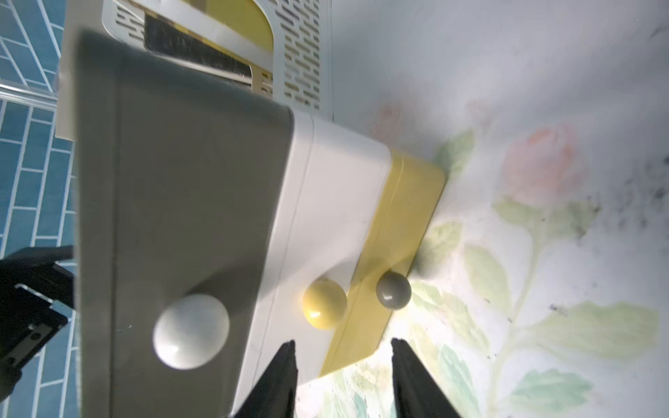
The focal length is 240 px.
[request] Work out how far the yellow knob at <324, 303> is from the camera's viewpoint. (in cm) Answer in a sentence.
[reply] The yellow knob at <324, 303> sits 14.5 centimetres from the camera.
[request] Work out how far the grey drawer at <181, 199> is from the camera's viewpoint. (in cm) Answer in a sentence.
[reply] The grey drawer at <181, 199> sits 9.6 centimetres from the camera.
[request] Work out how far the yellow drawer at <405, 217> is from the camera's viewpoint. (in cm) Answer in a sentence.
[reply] The yellow drawer at <405, 217> sits 18.6 centimetres from the camera.
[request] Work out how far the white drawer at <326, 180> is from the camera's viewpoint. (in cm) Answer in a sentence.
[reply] The white drawer at <326, 180> sits 13.1 centimetres from the camera.
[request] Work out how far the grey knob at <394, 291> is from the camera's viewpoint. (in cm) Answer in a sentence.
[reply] The grey knob at <394, 291> sits 18.8 centimetres from the camera.
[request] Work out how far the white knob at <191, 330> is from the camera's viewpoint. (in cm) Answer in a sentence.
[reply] The white knob at <191, 330> sits 10.0 centimetres from the camera.
